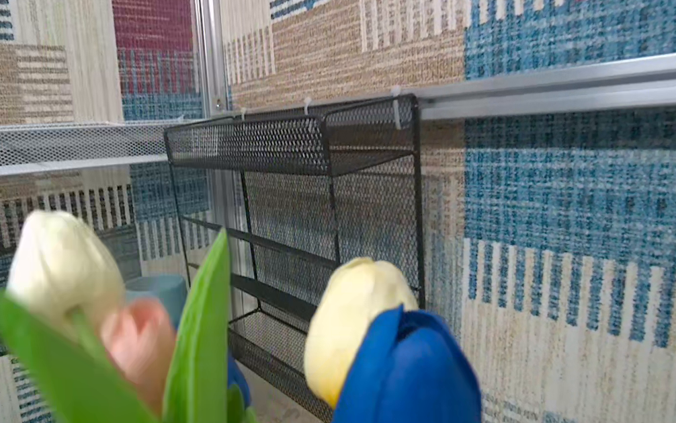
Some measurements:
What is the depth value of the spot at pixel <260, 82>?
26.8 inches.
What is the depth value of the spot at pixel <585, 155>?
16.8 inches.
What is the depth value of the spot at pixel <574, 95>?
14.9 inches.
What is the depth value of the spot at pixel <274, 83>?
26.0 inches.
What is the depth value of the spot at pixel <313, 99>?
24.3 inches.
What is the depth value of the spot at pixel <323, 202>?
24.6 inches.
